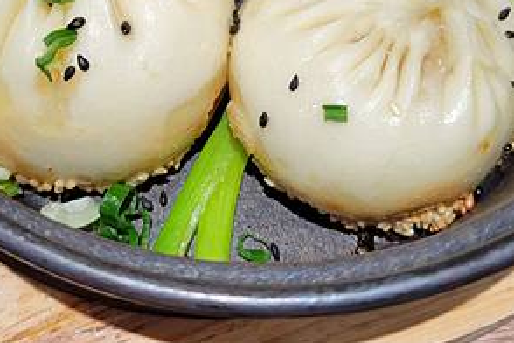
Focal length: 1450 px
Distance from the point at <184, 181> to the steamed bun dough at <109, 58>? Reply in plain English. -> Approximately 0.038 m.
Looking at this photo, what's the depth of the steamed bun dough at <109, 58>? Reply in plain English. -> Roughly 0.283 m.
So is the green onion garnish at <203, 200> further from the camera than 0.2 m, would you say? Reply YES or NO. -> YES.
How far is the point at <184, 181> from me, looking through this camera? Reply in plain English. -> The camera is 0.306 m from the point at <184, 181>.
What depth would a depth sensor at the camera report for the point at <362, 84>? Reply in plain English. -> Roughly 0.283 m from the viewpoint.
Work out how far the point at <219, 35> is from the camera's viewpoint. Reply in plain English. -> Somewhere near 0.295 m.
